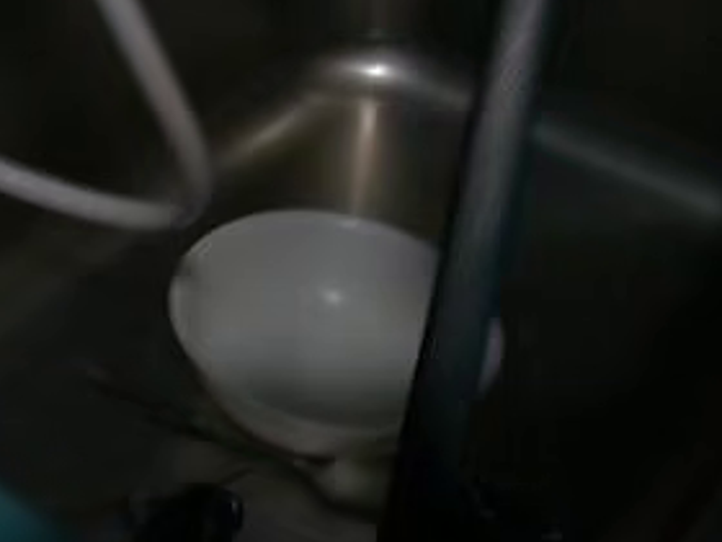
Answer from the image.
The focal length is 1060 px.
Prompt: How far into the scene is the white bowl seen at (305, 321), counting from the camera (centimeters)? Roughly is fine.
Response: 53 centimeters.

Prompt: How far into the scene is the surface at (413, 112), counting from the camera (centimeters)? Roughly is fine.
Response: 65 centimeters.

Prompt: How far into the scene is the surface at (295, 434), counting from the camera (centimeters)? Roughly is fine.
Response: 45 centimeters.

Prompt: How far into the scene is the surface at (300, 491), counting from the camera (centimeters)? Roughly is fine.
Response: 47 centimeters.

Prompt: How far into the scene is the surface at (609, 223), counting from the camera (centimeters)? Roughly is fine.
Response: 60 centimeters.

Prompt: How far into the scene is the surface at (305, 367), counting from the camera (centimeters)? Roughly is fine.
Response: 52 centimeters.

